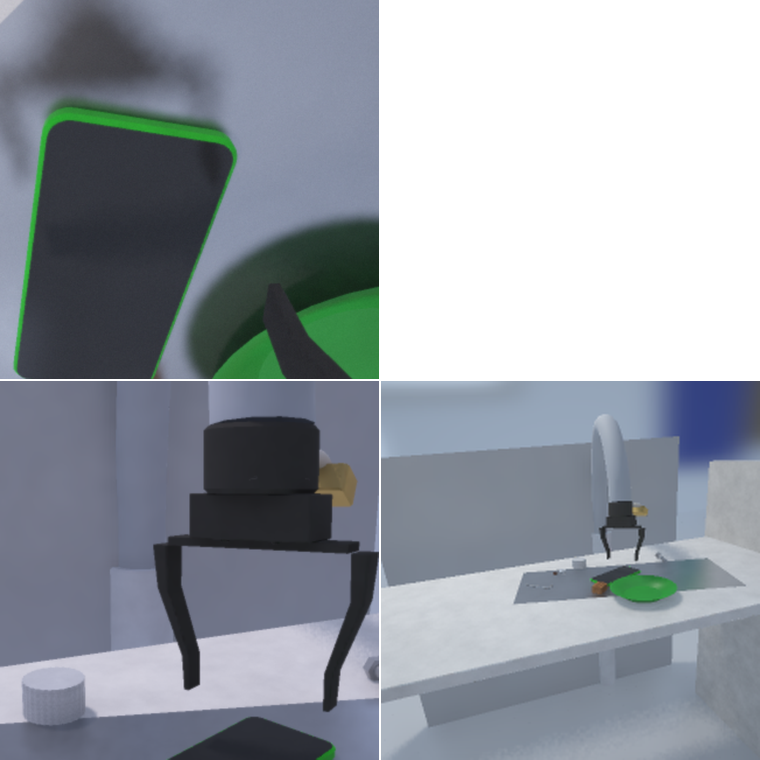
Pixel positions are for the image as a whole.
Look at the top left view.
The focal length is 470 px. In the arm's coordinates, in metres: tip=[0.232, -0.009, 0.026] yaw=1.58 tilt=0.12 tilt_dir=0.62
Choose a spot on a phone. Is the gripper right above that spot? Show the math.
Phone: at (115, 243)
Spot straight below the gripper: (123, 231)
Gap right in the image ≈ -0.004 m
Gap up in the image ≈ -0.006 m
Image right, in the arm's axes = (cos(yaw), sin(yaw)) = (cos(1.58), sin(1.58)) = (-0.009, 1.000)
Image up, in the arm's axes = (-sin(yaw), cos(yaw)) = (-1.000, -0.009)
Move = gap right × image right + gap up × image up = -0.004 × (-0.009, 1.000) + (-0.006) × (-1.000, -0.009) = (0.006, -0.004) m
Target = tip + move = (0.232, -0.009) + (0.006, -0.004) = (0.238, -0.013) m
Distance to move = √(0.006² + (-0.004)²) = 0.007 m
Lined up (within 0.02 m)? 0.007 < 0.02, so yes
